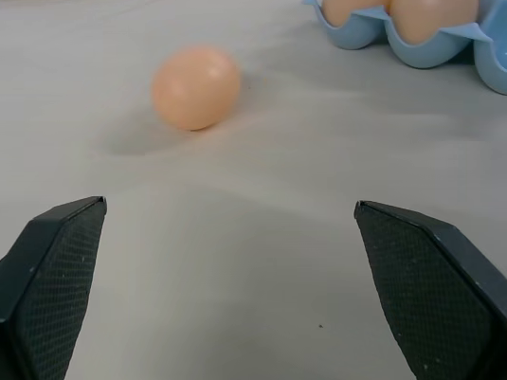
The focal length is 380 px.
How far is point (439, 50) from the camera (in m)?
0.201
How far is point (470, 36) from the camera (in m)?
0.181
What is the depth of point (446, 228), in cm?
7.4
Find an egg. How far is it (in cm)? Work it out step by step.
Position in the image: (197, 87)
Edge pixels: (152, 88), (240, 88)
Apparent size = 240 - 152 = 88 px
True size ≈ 4.6 cm
Depth = focal length × true size / apparent size = 380 × 4.6 / 88 = 19.9 cm
